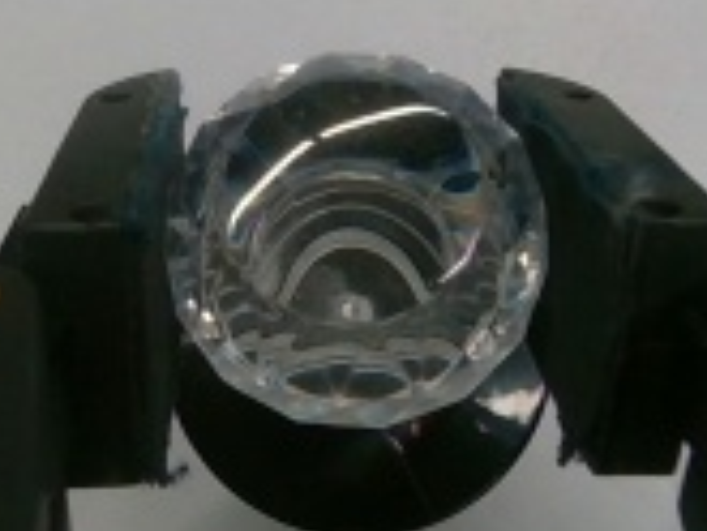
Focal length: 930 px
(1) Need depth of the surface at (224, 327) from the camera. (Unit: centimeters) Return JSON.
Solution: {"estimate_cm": 9.1}
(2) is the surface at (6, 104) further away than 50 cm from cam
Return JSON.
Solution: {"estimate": false}
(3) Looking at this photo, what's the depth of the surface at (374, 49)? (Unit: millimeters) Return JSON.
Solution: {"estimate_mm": 221}
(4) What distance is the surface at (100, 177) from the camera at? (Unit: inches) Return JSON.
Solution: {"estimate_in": 3.4}
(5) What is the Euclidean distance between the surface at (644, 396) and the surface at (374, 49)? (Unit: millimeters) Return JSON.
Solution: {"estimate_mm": 149}
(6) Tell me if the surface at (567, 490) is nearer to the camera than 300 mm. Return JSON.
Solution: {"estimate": true}
